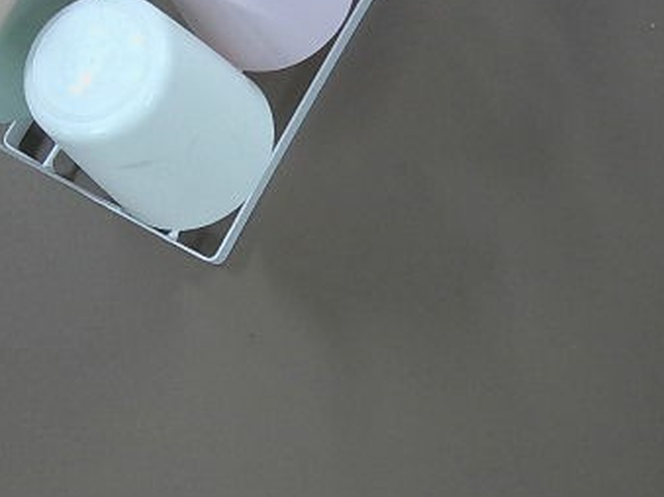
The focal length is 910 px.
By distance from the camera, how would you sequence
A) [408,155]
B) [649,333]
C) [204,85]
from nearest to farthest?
[204,85]
[649,333]
[408,155]

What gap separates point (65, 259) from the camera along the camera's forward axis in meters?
0.468

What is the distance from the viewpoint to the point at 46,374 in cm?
46.1

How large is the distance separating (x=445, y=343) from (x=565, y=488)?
0.084 meters

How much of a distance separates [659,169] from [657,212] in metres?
0.021

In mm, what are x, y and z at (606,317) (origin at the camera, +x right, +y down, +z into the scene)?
(128, 33, 427)

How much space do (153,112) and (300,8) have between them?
3.27 inches

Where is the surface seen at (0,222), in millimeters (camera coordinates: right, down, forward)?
(-172, -14, 476)

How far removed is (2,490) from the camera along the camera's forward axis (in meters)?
0.455

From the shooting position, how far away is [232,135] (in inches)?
13.60

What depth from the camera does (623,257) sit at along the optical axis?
1.411ft

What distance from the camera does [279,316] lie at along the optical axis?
44.9cm

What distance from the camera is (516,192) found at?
0.441 metres

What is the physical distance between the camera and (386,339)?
440 mm

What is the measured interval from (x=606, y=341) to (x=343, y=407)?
12.7cm

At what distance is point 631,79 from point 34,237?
0.312 m

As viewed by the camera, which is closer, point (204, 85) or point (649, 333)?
point (204, 85)

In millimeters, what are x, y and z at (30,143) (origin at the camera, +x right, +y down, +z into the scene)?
(-159, -55, 480)

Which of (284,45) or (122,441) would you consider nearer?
(284,45)

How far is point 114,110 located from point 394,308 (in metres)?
0.188

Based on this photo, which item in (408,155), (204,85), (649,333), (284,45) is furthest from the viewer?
(408,155)

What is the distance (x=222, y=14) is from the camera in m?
0.343
